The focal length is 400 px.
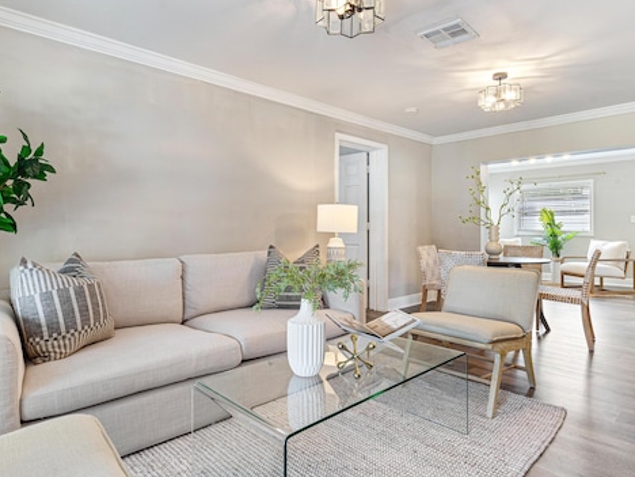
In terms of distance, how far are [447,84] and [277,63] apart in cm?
161

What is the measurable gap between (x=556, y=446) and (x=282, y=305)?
1.85 meters

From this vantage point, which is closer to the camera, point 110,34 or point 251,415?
point 251,415

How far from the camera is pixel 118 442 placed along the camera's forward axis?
6.36 ft

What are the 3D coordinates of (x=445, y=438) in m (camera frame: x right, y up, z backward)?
(0.68, -1.06, -2.15)

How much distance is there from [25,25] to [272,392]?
9.02 feet

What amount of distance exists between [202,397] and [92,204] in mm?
1650

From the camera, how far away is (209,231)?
352cm

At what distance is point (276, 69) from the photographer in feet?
11.1

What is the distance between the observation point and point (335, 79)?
11.8ft

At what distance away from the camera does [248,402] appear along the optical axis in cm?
161

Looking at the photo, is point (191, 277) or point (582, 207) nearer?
point (191, 277)

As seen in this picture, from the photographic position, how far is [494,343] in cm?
240

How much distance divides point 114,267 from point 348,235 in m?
3.35

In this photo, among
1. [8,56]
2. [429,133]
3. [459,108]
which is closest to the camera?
[8,56]

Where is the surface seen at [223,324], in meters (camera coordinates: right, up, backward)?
(-0.62, -0.56, -2.66)

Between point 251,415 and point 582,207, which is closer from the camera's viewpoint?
point 251,415

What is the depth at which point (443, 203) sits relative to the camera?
5920mm

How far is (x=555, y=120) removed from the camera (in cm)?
485

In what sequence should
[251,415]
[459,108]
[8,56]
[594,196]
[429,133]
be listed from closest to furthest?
[251,415] < [8,56] < [459,108] < [429,133] < [594,196]

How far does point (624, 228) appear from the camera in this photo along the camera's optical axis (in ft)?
24.4

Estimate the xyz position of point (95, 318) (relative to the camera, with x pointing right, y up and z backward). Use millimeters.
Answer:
(-1183, -427, -2175)

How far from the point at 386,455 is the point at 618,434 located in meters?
1.29
